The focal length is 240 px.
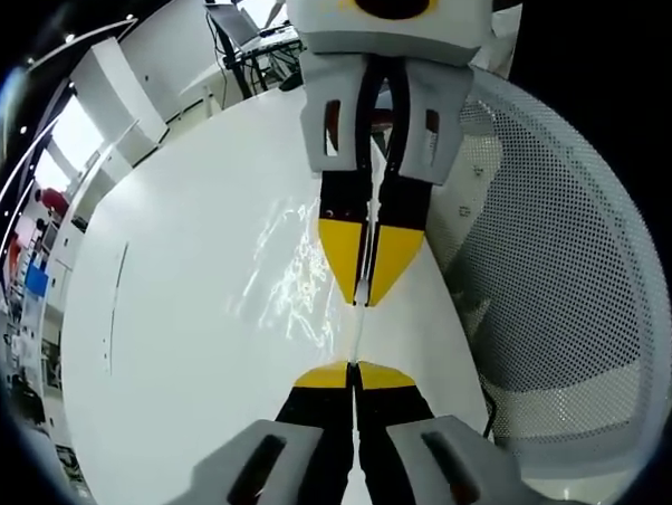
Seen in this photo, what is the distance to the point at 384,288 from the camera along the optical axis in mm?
120

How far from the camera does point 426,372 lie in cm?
18.1

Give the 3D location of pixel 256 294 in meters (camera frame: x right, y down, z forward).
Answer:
(-0.092, 0.048, 0.257)

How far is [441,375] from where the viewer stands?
17.6 cm

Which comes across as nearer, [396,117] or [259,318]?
[396,117]

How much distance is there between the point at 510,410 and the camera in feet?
0.452

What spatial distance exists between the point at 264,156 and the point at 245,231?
16.3 centimetres

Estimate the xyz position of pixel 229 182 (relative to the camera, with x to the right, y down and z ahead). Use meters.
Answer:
(-0.189, -0.122, 0.375)

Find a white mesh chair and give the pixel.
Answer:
(555, 296)

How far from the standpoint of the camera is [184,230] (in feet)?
1.135

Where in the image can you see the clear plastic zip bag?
(356, 335)

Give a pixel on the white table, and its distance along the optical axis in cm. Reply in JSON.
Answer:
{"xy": [175, 318], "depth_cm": 26.6}

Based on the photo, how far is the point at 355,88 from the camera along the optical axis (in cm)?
8.4

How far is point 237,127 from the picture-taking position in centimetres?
49.1

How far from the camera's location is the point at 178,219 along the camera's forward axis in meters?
0.367

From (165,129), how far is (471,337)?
184.20 inches

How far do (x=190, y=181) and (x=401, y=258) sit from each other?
488 mm

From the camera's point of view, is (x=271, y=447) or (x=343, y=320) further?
(x=343, y=320)

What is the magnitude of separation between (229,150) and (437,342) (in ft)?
1.658

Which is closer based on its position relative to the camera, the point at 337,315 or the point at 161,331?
the point at 337,315
